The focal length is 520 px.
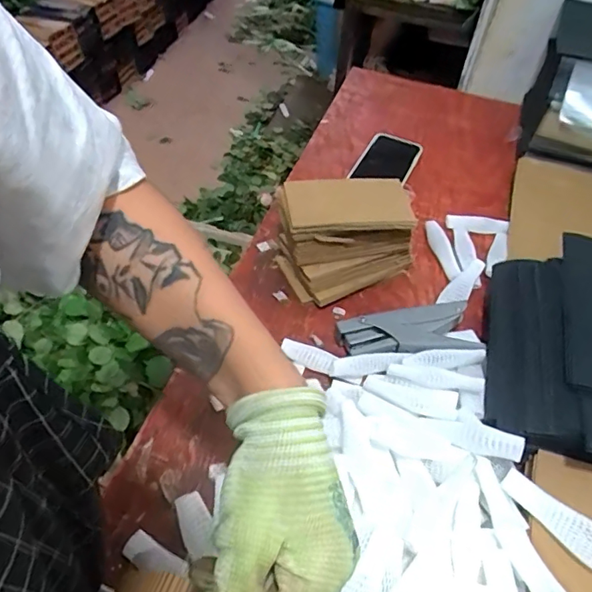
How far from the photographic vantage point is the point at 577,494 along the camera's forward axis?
1.437ft

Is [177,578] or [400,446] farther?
[400,446]

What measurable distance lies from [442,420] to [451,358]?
80 mm

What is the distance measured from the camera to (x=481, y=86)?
1002 mm

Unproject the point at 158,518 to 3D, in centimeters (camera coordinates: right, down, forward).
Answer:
(-11.6, 18.9, 44.3)

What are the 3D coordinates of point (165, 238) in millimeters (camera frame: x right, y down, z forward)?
(-80, -35, 317)

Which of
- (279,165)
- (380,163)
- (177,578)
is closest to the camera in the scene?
(177,578)

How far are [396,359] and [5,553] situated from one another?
0.386m

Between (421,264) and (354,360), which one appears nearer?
(354,360)

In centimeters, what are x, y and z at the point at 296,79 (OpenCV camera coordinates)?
(0.4, -103.5, 245.7)

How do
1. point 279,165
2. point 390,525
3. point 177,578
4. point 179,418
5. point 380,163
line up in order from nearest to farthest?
point 177,578 → point 390,525 → point 179,418 → point 380,163 → point 279,165

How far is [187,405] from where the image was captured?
1.673 feet

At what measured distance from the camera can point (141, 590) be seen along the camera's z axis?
0.260 meters

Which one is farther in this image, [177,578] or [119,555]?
[119,555]

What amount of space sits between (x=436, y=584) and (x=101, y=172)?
363 mm

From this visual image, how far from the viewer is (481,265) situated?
24.54 inches

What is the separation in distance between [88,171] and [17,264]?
67mm

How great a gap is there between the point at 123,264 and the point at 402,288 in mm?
385

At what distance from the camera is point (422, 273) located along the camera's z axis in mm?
646

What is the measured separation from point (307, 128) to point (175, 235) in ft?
6.693

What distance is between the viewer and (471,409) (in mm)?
483

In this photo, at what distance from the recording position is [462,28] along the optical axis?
3.792 ft

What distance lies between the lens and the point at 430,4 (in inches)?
45.15
